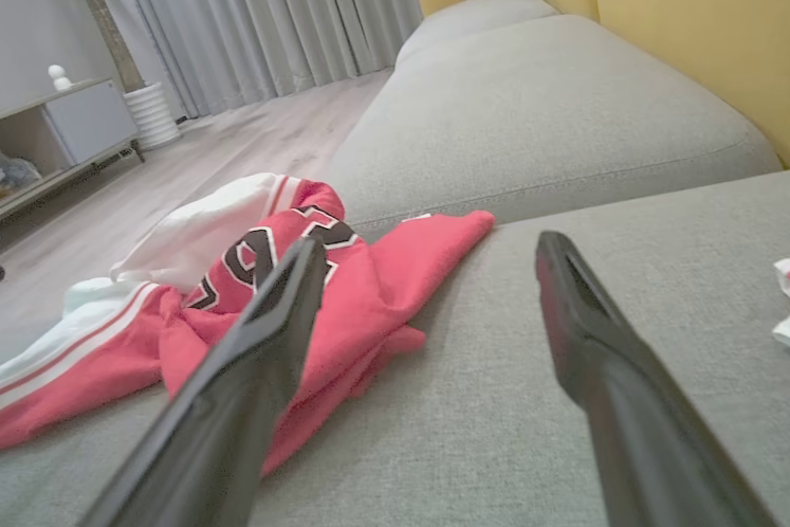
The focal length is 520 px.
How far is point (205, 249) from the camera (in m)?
0.374
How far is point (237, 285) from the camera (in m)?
0.304
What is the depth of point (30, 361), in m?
0.313
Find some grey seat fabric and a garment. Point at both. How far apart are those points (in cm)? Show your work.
Grey seat fabric: at (529, 123), depth ≈ 62.2 cm
Garment: at (176, 311), depth ≈ 30.1 cm
Difference in the image plane ≈ 31.5 cm
Depth difference = 62.2 - 30.1 = 32.1 cm
Straight-line distance = √(difference in the image plane² + depth difference²) = √(31.5² + 32.1²) = 45.0 cm
